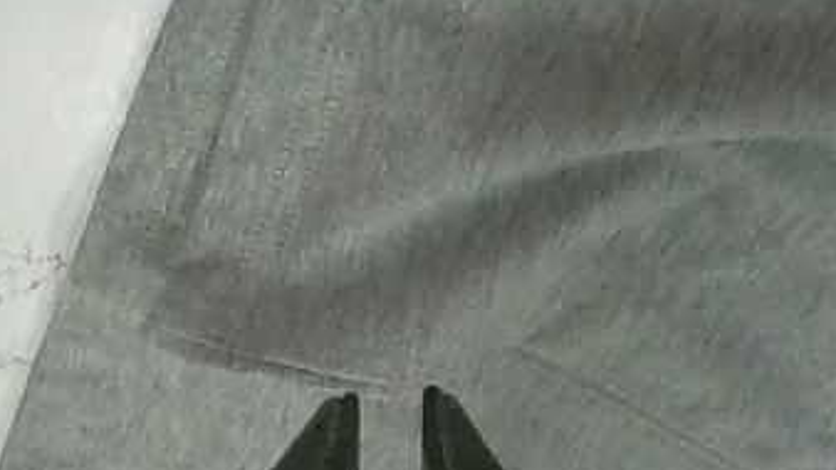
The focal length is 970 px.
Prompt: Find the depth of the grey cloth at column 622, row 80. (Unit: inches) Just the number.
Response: 8.2

